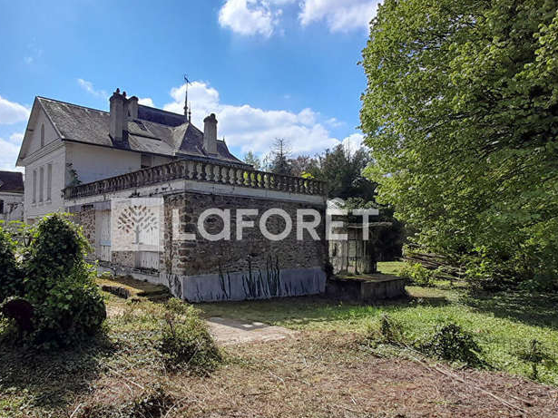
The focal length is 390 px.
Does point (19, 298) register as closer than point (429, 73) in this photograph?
Yes

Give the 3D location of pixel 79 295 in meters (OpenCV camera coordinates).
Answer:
(-2.70, 1.16, 4.96)

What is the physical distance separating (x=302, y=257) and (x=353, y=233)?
2.47 metres

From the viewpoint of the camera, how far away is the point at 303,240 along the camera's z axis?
1243 cm

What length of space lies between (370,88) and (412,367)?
8464 millimetres

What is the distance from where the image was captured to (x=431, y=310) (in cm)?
983

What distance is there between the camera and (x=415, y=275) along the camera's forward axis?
12.2m

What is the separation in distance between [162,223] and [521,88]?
8675 millimetres

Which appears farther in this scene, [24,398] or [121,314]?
[121,314]

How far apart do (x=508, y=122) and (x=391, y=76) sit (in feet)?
9.68

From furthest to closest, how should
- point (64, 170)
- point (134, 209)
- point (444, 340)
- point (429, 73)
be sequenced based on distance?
1. point (64, 170)
2. point (134, 209)
3. point (429, 73)
4. point (444, 340)

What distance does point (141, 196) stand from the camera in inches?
440

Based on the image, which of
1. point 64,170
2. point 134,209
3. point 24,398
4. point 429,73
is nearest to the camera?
point 24,398

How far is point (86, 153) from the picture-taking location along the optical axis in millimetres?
15928

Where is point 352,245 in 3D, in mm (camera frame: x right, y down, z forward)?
(2481, 1315, 13921)

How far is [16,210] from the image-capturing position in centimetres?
2812

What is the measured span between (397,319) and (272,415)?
202 inches

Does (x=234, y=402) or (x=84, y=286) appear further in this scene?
(x=84, y=286)

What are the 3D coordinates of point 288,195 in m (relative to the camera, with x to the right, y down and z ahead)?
(0.20, -0.39, 12.15)

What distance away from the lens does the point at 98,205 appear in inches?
517

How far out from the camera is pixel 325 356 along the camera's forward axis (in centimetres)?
547

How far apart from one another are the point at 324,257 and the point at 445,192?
4.39 metres

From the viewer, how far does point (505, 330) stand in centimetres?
762
